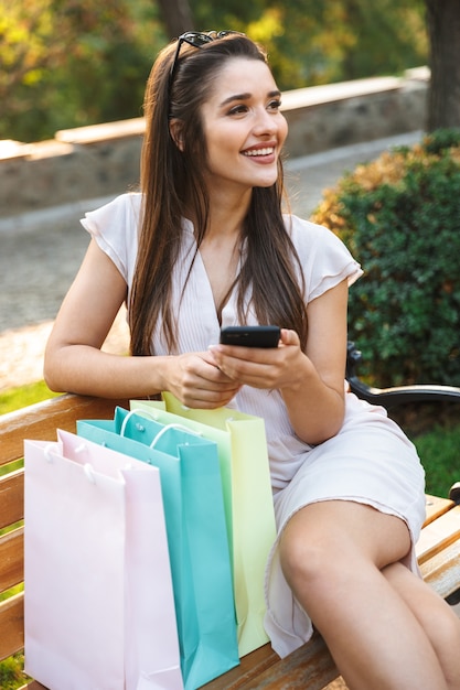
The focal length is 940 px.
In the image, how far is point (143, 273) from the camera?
2.39 m

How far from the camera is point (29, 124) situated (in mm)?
18141

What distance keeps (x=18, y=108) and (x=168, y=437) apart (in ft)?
53.6

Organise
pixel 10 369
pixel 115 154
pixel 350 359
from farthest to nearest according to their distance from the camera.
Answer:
pixel 115 154, pixel 10 369, pixel 350 359

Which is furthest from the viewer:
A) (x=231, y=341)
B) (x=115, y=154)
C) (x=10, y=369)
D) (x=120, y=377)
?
(x=115, y=154)

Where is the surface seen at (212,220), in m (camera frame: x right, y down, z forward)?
(-0.05, -0.33, 2.51)

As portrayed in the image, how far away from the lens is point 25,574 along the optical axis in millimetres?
2082

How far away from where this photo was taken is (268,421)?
7.91ft

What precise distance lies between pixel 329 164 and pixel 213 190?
27.0 feet

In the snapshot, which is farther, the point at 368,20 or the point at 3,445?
the point at 368,20

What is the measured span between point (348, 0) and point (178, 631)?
2123 cm

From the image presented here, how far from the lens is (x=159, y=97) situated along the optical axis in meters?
2.46

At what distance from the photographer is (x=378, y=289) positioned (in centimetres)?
433

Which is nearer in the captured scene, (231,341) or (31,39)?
(231,341)

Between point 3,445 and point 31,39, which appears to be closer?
point 3,445

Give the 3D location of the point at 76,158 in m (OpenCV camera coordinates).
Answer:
(-1.43, -1.74, 8.77)

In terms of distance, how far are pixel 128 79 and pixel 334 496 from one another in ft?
54.6

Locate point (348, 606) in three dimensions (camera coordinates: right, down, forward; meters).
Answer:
(0.24, 0.53, 1.89)

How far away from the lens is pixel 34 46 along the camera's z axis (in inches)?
581

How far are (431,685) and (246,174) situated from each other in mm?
1256

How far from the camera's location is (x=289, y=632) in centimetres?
213

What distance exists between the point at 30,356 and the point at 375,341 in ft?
7.64

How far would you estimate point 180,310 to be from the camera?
7.89 feet
